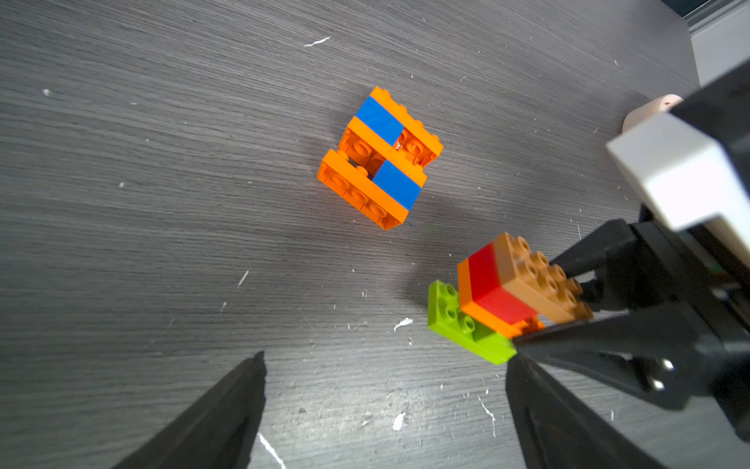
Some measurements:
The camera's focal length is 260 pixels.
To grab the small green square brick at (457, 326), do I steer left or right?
right
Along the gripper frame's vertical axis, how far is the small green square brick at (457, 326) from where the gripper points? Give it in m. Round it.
down by 0.04 metres
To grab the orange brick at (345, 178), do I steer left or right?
left
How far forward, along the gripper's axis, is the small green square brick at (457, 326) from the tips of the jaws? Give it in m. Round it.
0.06 metres
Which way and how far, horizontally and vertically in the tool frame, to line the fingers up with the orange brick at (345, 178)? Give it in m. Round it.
left by 0.02 metres, then up by 0.04 metres
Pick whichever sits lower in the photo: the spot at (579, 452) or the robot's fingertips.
the spot at (579, 452)
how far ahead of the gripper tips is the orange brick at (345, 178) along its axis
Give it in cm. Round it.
10 centimetres
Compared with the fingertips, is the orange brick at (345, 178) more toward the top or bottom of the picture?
top
